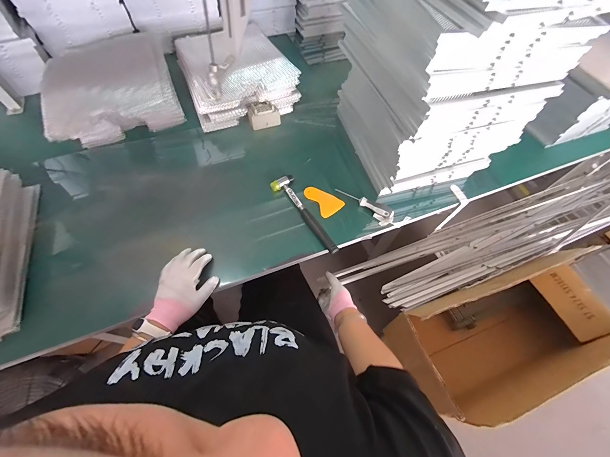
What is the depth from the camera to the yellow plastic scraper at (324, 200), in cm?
69.1
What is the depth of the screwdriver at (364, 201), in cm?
67.4
